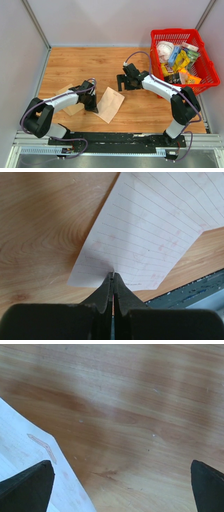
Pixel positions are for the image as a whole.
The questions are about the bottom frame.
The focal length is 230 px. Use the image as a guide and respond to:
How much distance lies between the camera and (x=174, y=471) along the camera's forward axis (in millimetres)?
217

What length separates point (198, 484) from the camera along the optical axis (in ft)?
0.426

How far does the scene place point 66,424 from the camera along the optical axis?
22.7cm

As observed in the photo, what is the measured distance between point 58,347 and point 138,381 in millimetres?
74

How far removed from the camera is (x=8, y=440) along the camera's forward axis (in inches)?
9.74

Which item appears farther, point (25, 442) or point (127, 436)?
point (25, 442)

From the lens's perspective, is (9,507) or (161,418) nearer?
(9,507)

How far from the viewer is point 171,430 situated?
20.5 cm

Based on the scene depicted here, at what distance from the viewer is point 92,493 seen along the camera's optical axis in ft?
0.810

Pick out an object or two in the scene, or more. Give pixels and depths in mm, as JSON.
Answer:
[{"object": "letter", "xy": [3, 450], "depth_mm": 254}]

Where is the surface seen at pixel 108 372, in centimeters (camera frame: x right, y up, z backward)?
(-0.3, 4.7, -20.2)

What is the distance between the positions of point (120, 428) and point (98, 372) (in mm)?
53

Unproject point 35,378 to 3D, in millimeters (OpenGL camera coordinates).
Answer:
(-69, 45, -219)

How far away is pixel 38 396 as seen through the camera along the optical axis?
0.224m

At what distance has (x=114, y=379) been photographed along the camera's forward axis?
20.2cm

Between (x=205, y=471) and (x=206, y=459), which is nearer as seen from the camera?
(x=205, y=471)

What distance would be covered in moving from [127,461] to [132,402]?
5.9 cm

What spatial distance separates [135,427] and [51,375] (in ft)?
0.293
